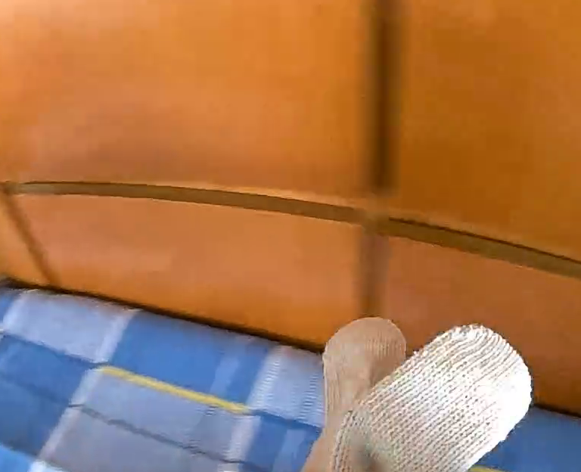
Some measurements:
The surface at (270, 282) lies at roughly 39.3 cm from the camera.
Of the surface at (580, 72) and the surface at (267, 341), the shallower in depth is the surface at (580, 72).
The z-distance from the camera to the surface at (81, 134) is 35.5 cm.
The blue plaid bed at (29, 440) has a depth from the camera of 36.8 cm.
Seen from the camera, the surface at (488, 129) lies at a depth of 24.5 cm.
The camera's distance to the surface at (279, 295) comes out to 40.1 cm.
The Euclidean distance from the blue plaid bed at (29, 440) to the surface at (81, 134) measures 28.7 cm.
